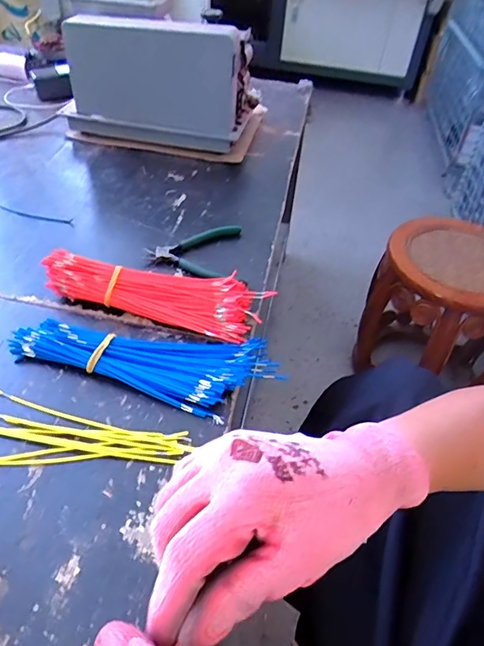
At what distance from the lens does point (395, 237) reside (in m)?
1.109

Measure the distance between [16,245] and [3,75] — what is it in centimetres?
65.5

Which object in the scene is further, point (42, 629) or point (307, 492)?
point (42, 629)

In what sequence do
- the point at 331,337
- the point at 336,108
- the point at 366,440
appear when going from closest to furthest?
the point at 366,440
the point at 331,337
the point at 336,108

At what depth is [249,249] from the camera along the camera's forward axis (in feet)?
2.199

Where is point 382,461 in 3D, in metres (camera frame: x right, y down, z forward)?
(0.072, 0.071, 0.238)

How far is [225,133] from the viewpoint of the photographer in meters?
0.841

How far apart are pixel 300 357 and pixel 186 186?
62.8 centimetres

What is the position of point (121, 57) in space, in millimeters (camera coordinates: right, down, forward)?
(-201, -444, 778)

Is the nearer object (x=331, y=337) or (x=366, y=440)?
(x=366, y=440)

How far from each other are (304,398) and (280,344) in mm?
170

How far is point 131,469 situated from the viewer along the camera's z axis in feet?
1.397

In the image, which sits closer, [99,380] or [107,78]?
[99,380]

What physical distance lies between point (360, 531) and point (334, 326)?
1163 millimetres

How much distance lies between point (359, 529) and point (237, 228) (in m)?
0.533

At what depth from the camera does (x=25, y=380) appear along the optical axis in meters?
0.490

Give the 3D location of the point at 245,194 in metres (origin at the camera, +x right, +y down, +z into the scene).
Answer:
(0.006, -0.221, 0.802)

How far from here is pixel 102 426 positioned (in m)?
0.453

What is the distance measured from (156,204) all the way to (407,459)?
0.614 metres

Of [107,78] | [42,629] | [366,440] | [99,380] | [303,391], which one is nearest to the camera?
[366,440]

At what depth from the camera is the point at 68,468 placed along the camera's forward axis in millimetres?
424

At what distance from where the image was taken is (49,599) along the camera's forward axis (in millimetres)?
349

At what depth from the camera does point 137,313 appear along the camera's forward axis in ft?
1.818
